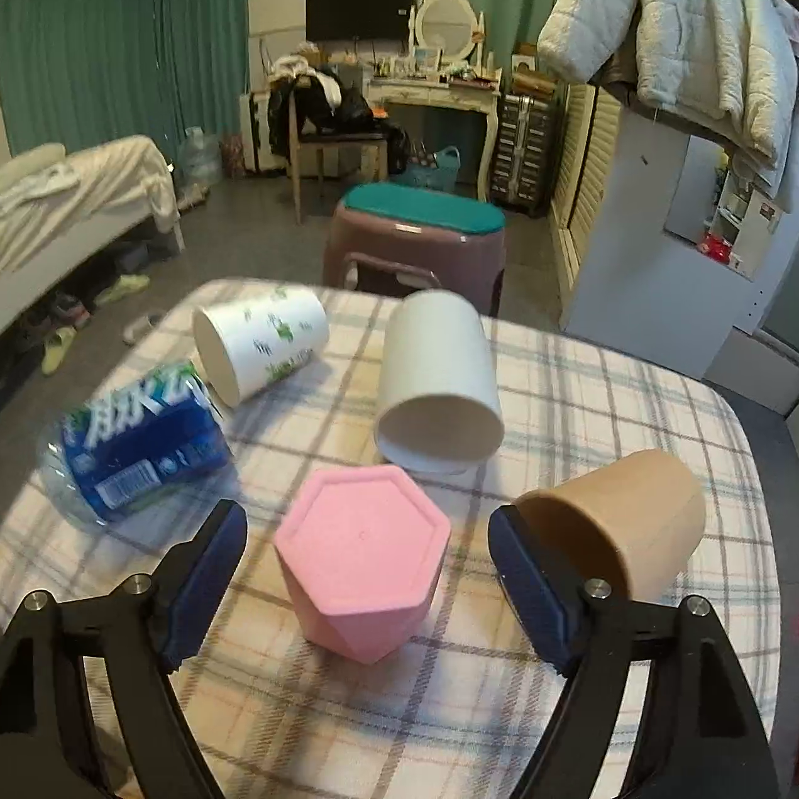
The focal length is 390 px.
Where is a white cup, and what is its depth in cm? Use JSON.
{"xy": [437, 400], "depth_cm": 18.7}
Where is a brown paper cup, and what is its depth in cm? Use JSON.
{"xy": [625, 522], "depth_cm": 11.7}
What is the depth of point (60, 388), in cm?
97.2
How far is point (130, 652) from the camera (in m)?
0.050
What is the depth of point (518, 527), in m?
0.095
